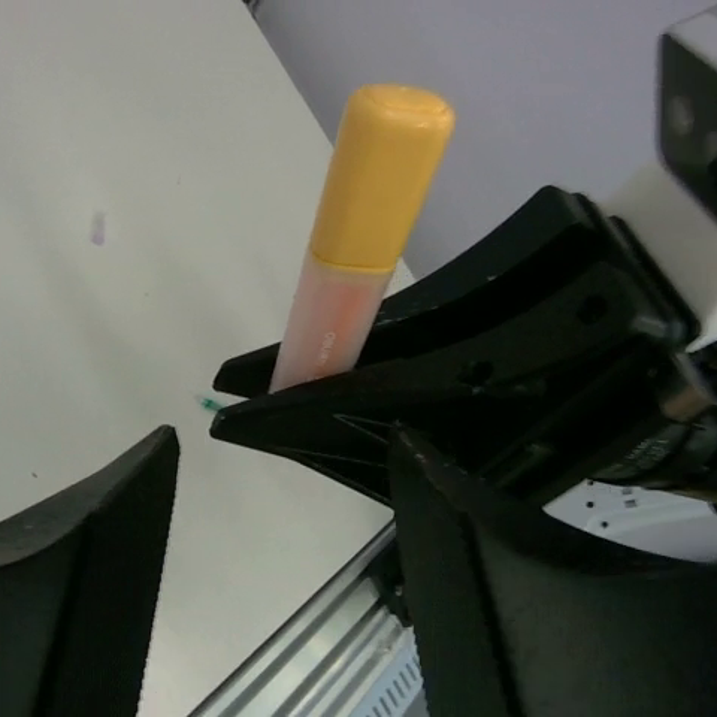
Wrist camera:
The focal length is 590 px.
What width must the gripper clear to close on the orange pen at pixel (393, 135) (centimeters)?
2.1 centimeters
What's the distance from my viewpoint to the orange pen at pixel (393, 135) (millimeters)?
115 millimeters
